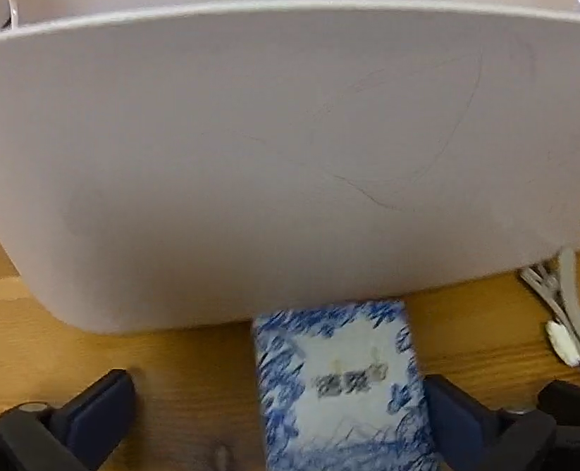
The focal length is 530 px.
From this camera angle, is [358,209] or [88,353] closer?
[358,209]

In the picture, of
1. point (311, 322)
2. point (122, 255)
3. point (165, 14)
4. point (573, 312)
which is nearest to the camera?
point (165, 14)

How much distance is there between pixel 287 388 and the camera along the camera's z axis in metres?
0.139

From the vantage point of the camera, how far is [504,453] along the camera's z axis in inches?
3.15

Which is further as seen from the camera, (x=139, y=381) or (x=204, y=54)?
(x=139, y=381)

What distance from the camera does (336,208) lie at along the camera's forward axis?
0.124 meters

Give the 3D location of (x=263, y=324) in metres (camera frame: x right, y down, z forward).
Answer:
(-0.008, 0.027, 0.157)

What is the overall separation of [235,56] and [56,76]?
30 mm

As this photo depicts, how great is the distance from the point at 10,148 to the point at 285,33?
56 millimetres

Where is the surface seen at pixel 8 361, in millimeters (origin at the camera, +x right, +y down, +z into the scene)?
(-97, 43, 160)

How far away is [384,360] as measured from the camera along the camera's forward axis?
143 millimetres

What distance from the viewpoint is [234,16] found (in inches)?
2.98

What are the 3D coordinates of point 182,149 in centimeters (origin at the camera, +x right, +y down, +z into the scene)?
(-2.0, -1.6, 9.8)

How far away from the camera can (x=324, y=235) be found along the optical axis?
13.2 centimetres

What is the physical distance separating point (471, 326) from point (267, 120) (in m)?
0.122

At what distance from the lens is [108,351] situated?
166 millimetres

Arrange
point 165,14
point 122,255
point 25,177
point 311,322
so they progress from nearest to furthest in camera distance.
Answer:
point 165,14, point 25,177, point 122,255, point 311,322

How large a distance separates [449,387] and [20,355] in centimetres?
13.9

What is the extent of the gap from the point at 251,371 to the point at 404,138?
9.4 centimetres

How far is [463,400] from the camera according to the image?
12.1 cm

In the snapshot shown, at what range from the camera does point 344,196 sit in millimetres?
120

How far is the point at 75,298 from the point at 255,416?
6.5cm

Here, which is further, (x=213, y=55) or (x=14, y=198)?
(x=14, y=198)
